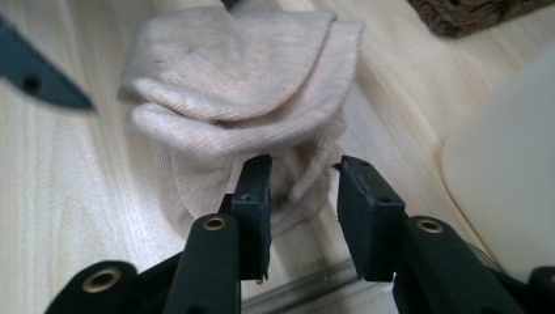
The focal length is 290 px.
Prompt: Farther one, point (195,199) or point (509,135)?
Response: Point (195,199).

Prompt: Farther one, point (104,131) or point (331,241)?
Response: Point (104,131).

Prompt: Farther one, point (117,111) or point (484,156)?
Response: Point (117,111).

